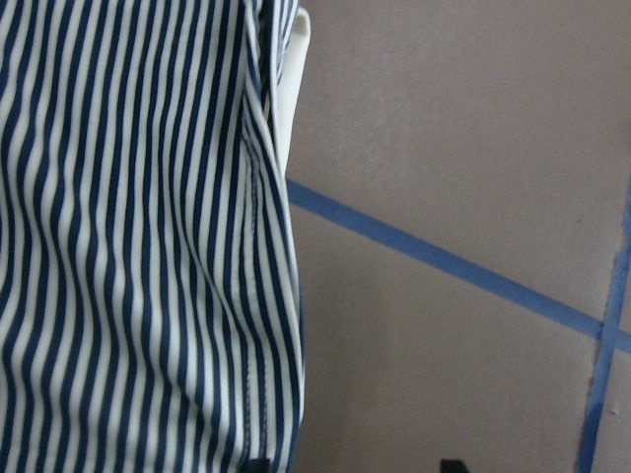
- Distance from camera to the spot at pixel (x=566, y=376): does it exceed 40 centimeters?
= No.
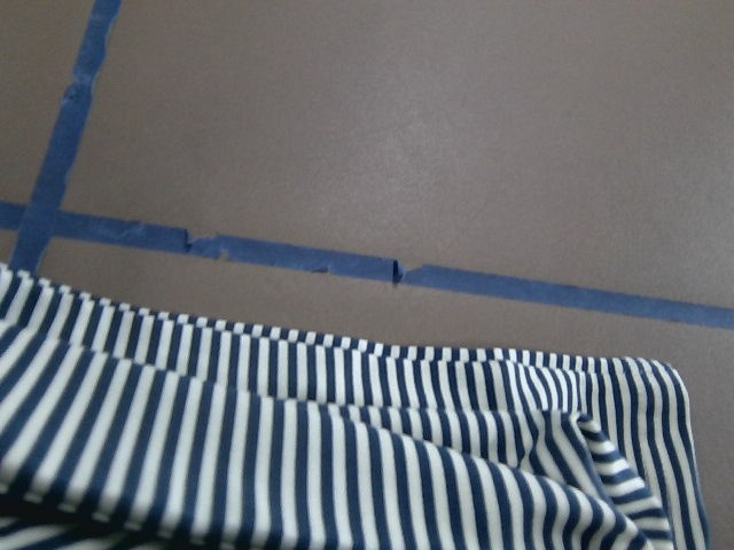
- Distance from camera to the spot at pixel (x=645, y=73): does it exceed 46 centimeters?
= No.
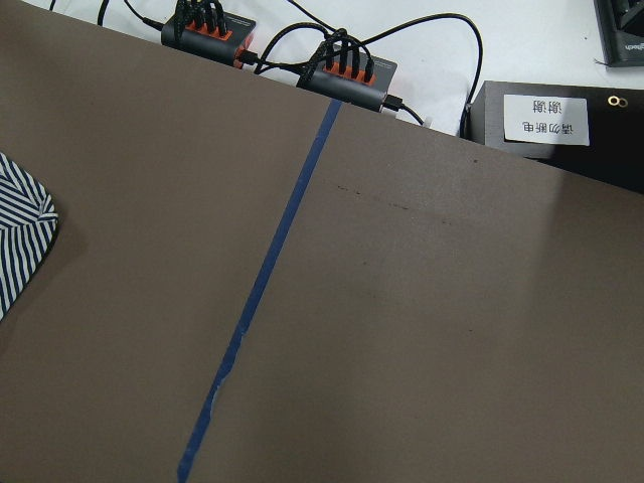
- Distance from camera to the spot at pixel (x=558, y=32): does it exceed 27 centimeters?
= Yes.
